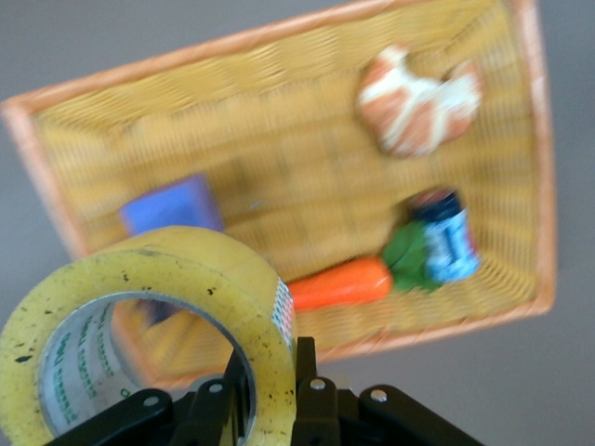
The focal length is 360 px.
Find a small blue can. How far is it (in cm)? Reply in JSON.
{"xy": [453, 259], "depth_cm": 32.8}
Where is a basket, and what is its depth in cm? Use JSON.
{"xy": [251, 109], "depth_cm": 33.4}
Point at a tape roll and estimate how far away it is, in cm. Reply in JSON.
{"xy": [62, 373], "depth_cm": 13.5}
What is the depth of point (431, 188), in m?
0.353
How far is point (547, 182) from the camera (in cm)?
29.4
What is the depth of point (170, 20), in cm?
31.3
